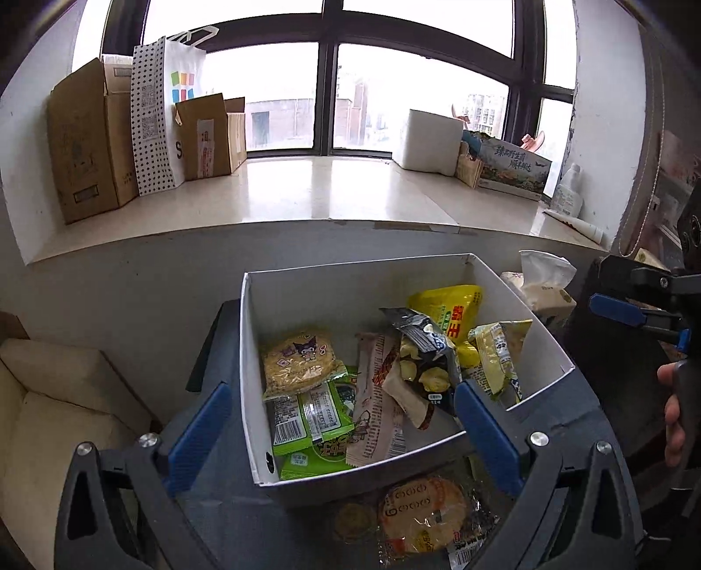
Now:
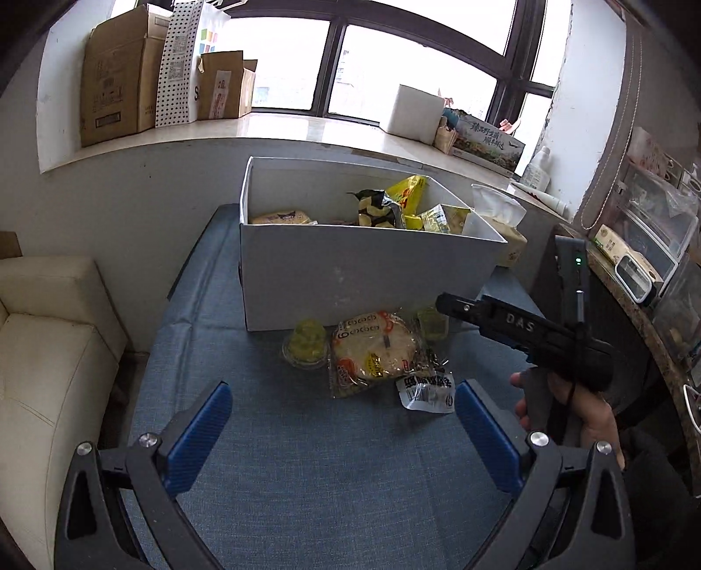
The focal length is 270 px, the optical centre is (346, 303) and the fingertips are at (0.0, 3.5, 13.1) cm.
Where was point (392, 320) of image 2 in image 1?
[444, 487]
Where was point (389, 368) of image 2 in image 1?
[440, 539]
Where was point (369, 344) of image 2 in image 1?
[420, 522]
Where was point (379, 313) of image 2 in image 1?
[429, 481]
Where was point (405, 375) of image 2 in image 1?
[455, 542]
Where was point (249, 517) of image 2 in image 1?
out of view
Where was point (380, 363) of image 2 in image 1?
[431, 539]
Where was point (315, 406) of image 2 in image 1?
out of view
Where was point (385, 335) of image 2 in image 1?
[436, 510]
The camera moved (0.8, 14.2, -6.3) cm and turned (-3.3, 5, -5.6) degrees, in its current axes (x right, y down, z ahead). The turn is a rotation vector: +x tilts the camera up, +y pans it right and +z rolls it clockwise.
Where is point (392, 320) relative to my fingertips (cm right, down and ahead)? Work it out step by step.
Same point in image 1: (444, 487)
Lens distortion: too large to triangulate
Depth by eye ≈ 26.7 cm
Right of the camera ≈ 4.7 cm
Down from the camera ≈ 1.7 cm
From the fingertips = (right, down, depth) − fingertips = (4.7, 1.7, 26.7) − (0.0, 3.5, 13.1) = (4.7, -1.8, 13.6) cm
Is that point where the fingertips would close? no
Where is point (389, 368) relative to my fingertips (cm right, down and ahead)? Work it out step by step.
Same point in image 1: (440, 539)
Lens distortion: too large to triangulate
Depth by eye ≈ 22.9 cm
Right of the camera ≈ 3.8 cm
Down from the camera ≈ 5.6 cm
From the fingertips = (right, down, depth) − fingertips = (3.8, 5.6, 22.9) − (0.0, 3.5, 13.1) = (3.8, 2.1, 9.8) cm
Is that point where the fingertips would close? no
